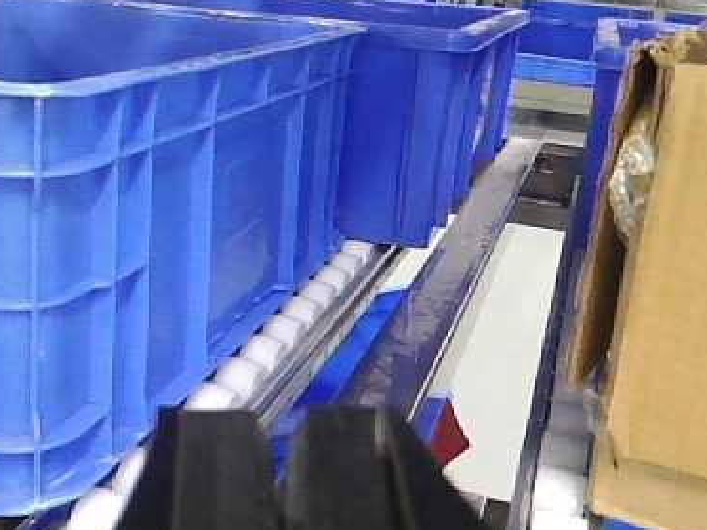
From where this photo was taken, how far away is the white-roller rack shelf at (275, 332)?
22.1 in
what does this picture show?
it shows blue plastic bins and an open cardboard box sitting on racks with white rollers, with dark gripper fingers at the bottom edge.
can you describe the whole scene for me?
blue ribbed plastic bins sit along a rack with white rollers on the left, and more blue bins are visible further back. on the right there's an open cardboard box with some clear plastic wrap inside. a dark metal rail runs between the two sides, and blurry dark gripper fingers poke in at the bottom.
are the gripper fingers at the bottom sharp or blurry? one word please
blurry
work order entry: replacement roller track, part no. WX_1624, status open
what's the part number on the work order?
the part number is WX_1624.
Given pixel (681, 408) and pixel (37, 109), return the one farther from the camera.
Pixel (681, 408)
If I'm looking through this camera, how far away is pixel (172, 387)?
17.4 in
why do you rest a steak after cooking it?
so it keeps its juices
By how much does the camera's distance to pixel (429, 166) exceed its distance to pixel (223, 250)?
9.3 in
